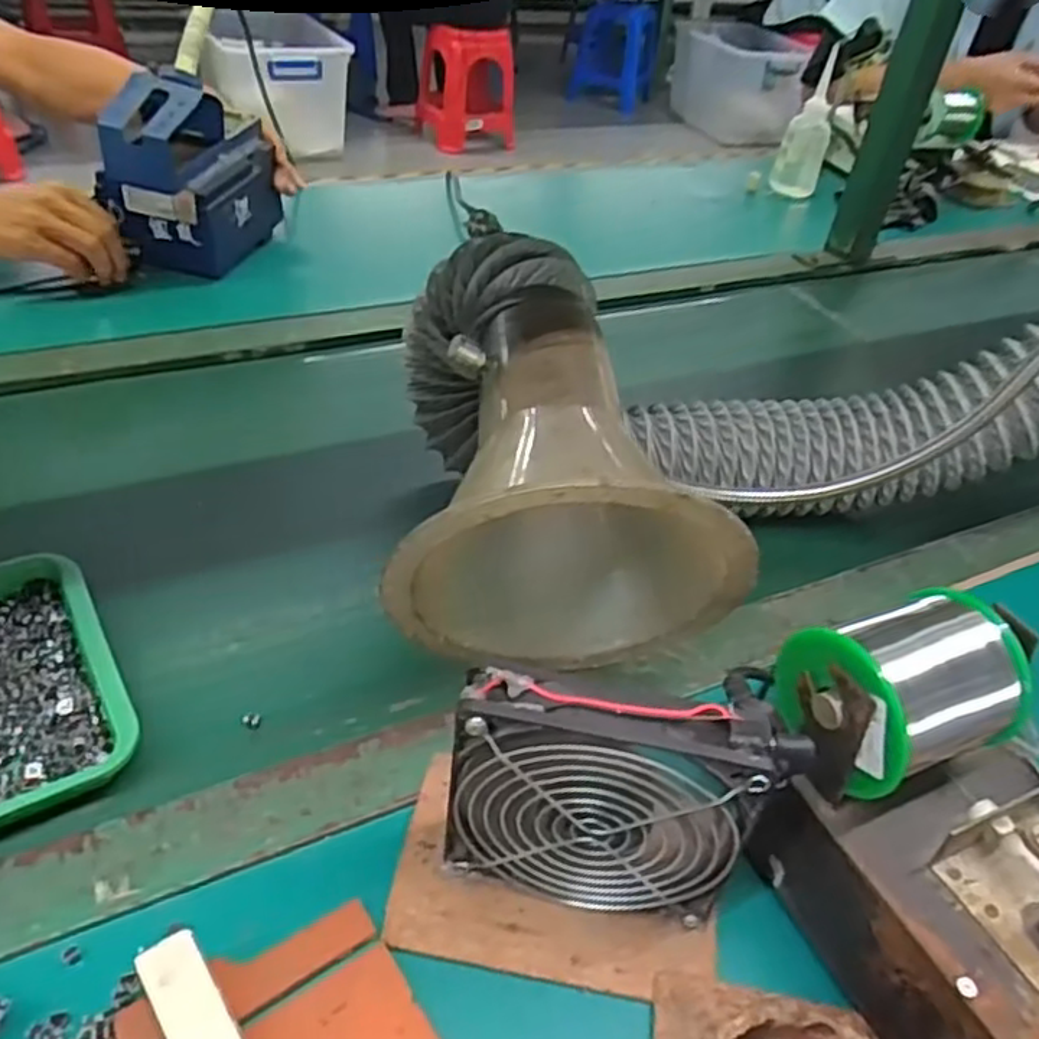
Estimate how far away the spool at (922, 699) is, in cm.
36.3
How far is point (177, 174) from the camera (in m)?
0.756
